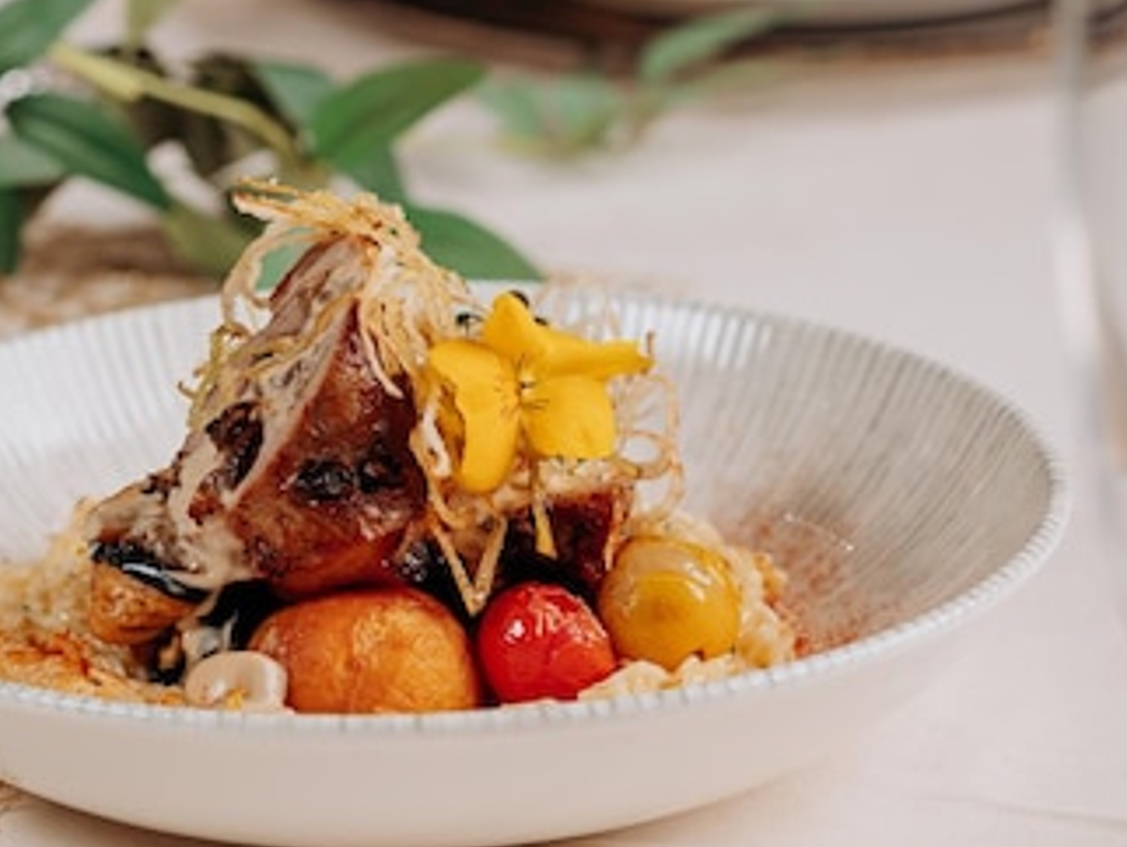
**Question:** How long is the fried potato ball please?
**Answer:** Approximately 42 millimeters

